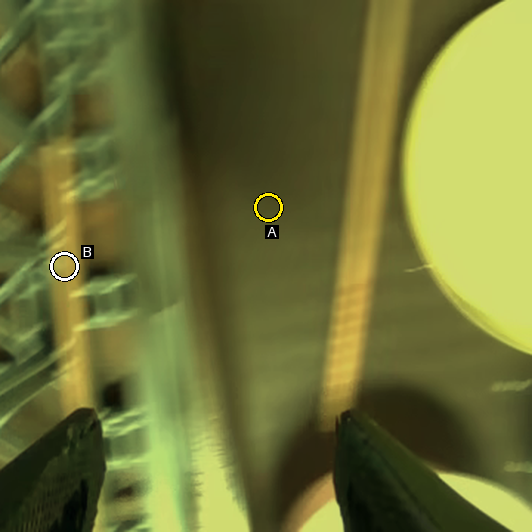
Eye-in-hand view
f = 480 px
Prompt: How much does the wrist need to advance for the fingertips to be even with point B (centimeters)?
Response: The fingertips would come level with point B after a forward move of 12.4 centimetres.

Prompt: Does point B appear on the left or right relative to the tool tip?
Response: Relative to my fingers, point B is on my left.

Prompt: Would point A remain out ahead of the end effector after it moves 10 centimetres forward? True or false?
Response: true

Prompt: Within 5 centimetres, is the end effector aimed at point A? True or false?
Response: true

